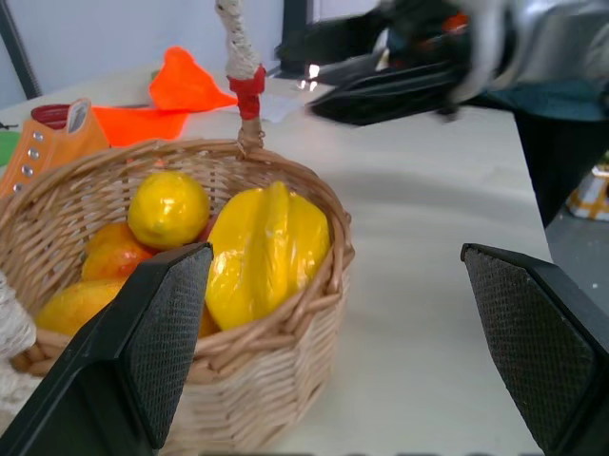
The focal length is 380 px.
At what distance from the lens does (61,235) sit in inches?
9.22

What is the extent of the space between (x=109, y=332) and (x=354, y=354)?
0.205 m

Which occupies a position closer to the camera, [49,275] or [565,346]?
[565,346]

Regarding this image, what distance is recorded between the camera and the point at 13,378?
0.124 m

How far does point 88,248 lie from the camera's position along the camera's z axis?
0.833ft

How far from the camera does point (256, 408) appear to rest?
0.562 ft

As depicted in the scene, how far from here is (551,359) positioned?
0.066 meters

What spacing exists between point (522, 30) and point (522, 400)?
221 mm

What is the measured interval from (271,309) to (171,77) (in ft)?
1.819

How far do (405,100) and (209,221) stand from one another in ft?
0.501

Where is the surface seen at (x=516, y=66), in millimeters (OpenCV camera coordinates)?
(128, -99, 225)

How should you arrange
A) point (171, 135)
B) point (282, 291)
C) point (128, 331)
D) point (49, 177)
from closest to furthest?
point (128, 331), point (282, 291), point (49, 177), point (171, 135)

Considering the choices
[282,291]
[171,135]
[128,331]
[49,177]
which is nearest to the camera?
[128,331]

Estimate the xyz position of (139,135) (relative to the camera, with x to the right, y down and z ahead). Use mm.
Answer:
(-227, -130, 515)

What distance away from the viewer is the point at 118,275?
0.238 m

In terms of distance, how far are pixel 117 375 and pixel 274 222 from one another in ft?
0.429

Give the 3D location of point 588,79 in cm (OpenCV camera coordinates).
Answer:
(17.9, -9.5, 23.4)

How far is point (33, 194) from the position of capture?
20.9 cm

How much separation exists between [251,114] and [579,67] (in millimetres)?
206

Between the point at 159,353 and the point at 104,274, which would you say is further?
the point at 104,274

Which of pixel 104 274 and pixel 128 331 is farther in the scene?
pixel 104 274

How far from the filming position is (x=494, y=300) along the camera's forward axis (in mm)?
87

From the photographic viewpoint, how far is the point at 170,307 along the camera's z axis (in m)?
0.074
